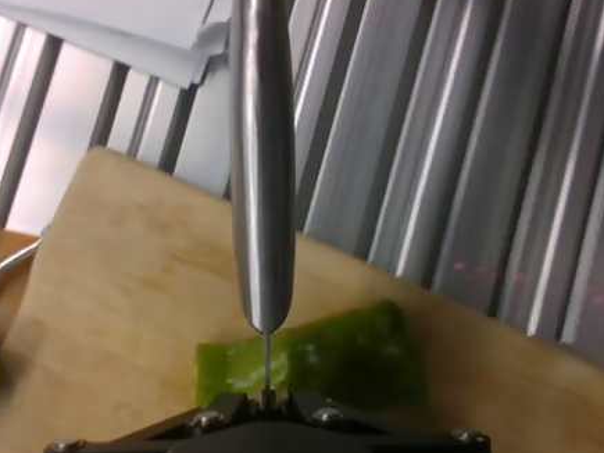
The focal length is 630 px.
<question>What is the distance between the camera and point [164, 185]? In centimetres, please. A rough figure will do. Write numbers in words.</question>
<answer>Thirty-three centimetres</answer>
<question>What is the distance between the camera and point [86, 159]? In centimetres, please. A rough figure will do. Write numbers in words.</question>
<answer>Thirty-three centimetres</answer>
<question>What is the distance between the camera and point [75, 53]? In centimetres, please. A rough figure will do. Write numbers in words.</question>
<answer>Thirty-five centimetres</answer>
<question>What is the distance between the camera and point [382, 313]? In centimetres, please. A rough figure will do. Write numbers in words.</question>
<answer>Thirty-one centimetres</answer>
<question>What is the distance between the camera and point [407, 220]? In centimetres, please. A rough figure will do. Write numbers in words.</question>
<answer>Thirty-six centimetres</answer>
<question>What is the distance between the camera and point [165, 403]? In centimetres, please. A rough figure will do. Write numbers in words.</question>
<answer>Thirty-two centimetres</answer>
